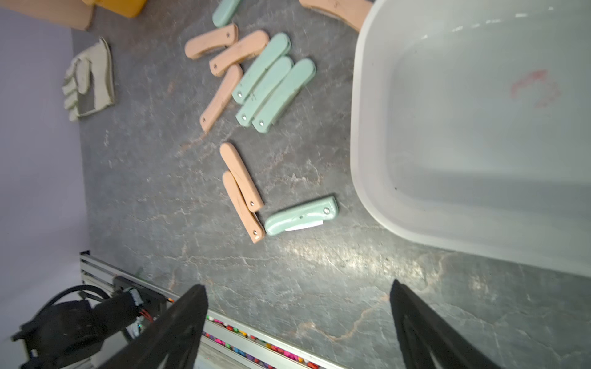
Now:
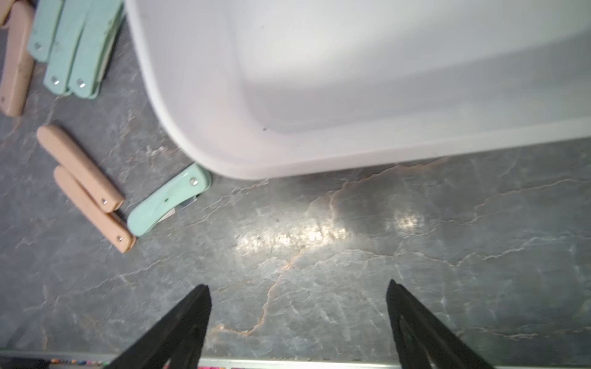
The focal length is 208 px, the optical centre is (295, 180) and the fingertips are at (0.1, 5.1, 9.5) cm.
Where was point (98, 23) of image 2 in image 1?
[286, 89]
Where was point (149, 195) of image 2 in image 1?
[286, 208]
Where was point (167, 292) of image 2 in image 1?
[275, 282]
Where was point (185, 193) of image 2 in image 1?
[317, 217]
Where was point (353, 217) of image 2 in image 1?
[459, 279]
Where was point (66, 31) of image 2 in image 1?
[262, 89]
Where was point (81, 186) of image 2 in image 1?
[238, 188]
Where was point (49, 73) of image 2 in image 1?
[241, 111]
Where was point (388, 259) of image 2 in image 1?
[487, 326]
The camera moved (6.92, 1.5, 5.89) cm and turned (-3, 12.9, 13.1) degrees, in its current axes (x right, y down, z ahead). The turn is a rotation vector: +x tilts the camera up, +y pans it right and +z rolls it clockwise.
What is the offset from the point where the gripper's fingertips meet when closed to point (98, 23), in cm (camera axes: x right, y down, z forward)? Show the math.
In image 1: (286, 89)
Lens distortion: small
Corrected for the turn = (286, 89) rotated by (3, -12.9, -13.1) degrees = (214, 81)
Disparity in x = 214 − 98 = 116 px
Pixels from centre = 214 − 295 = -81 px
Depth = (focal length × move right − pixels from centre × move ahead) ÷ disparity = (208 × 6.92 − (-81) × 5.89) ÷ 116 = (1439.36 − (-477.09)) ÷ 116 = 1916.45 ÷ 116 = 16.5 cm
Right of the camera ≈ -15.8 cm
Down from the camera ≈ -11.7 cm
Offset = (right, down, depth) − fingertips = (-15.8, -11.7, 16.5) − (0.1, 5.1, 9.5) = (-15.9, -16.8, 7.0) cm
Between the fingers? no
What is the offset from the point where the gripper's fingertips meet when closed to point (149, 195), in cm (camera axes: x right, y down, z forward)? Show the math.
In image 1: (286, 208)
Lens distortion: small
Corrected for the turn = (286, 208) rotated by (3, -12.9, -13.1) degrees = (244, 205)
Disparity in x = 244 − 149 = 95 px
Pixels from centre = 244 − 295 = -51 px
Depth = (focal length × move right − pixels from centre × move ahead) ÷ disparity = (208 × 6.92 − (-51) × 5.89) ÷ 95 = (1439.36 − (-300.39)) ÷ 95 = 1739.75 ÷ 95 = 18.3 cm
Right of the camera = (x − centre x) × depth ÷ focal length = (149 − 295) × 18.3 ÷ 208 = -12.8 cm
Down from the camera = (y − centre y) × depth ÷ focal length = (195 − 180) × 18.3 ÷ 208 = 1.3 cm
Offset = (right, down, depth) − fingertips = (-12.8, 1.3, 18.3) − (0.1, 5.1, 9.5) = (-12.9, -3.8, 8.8) cm
Between the fingers? no
